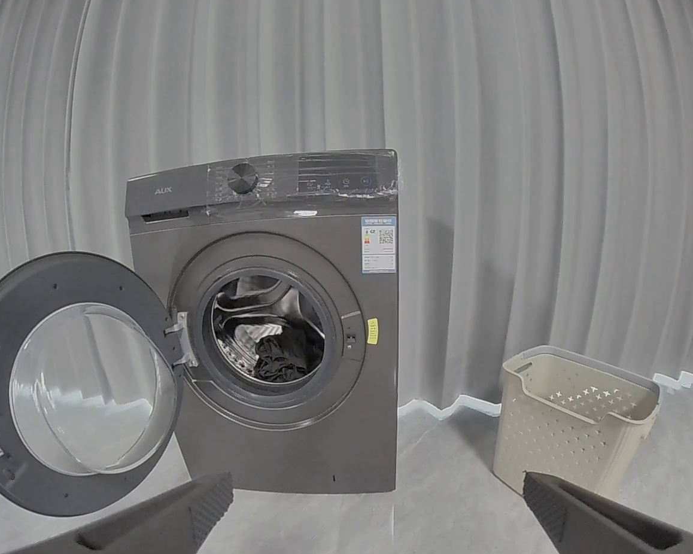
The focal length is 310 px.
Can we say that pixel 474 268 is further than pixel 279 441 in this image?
Yes

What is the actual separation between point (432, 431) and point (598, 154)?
3.856 feet

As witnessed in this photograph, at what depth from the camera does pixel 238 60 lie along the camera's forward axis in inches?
38.76

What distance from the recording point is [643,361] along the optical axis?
99.6cm

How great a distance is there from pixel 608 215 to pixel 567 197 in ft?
0.646

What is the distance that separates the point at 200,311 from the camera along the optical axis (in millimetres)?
654

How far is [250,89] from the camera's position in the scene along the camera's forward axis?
100.4 cm

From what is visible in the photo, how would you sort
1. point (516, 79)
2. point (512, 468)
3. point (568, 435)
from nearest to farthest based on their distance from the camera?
point (568, 435) → point (512, 468) → point (516, 79)

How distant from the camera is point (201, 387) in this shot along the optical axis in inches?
27.15

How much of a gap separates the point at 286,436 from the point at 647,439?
4.131ft

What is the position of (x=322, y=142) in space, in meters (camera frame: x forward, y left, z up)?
(1.012, 0.081, 0.451)

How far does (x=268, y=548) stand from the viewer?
55.2 centimetres

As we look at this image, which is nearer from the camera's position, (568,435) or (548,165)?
(568,435)

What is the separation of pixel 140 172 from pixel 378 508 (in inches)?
52.25

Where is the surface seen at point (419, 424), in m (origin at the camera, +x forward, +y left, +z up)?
(1.033, -0.263, -0.535)

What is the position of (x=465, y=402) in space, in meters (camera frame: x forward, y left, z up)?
(1.125, -0.478, -0.496)

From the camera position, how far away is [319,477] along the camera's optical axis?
707mm

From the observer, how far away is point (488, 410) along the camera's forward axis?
1.066m

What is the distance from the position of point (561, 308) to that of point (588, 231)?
0.986ft

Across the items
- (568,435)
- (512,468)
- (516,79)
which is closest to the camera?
(568,435)

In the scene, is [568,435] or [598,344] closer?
[568,435]

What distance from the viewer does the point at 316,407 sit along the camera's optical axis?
67.6cm

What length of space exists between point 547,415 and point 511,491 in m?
0.283
